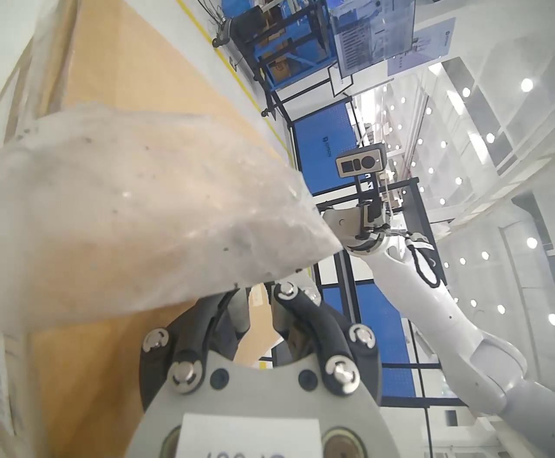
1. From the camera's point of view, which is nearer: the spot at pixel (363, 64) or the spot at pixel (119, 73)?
spot at pixel (119, 73)
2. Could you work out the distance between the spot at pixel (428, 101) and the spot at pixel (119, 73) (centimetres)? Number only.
537
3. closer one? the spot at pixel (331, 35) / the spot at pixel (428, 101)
spot at pixel (331, 35)
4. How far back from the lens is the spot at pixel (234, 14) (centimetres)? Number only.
230
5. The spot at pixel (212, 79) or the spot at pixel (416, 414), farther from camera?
spot at pixel (416, 414)
